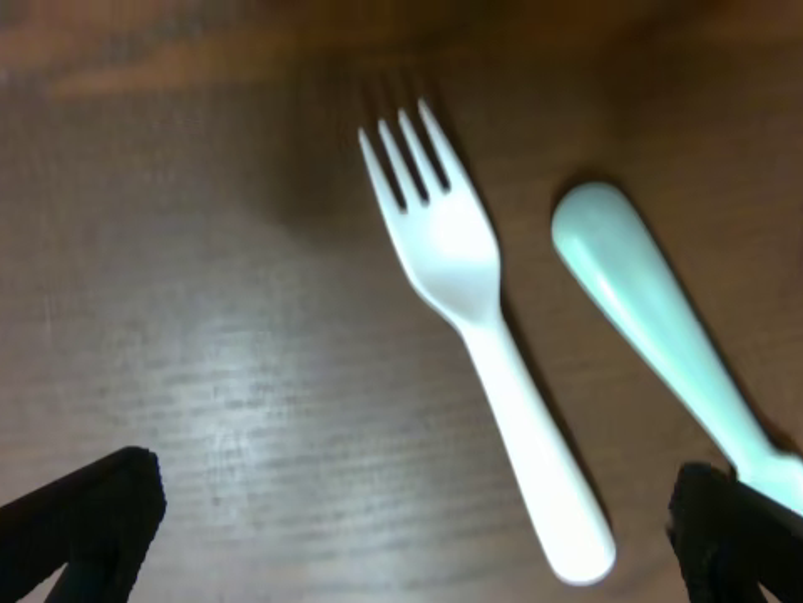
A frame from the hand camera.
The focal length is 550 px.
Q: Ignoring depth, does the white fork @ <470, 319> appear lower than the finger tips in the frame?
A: No.
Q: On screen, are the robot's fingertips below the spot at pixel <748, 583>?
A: No.
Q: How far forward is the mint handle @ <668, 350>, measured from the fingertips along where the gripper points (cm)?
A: 7.2 cm.
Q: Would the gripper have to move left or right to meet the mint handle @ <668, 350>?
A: Right.
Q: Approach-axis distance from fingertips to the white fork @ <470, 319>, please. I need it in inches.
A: 2.8 in.
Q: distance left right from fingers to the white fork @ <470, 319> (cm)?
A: 1.7 cm right.
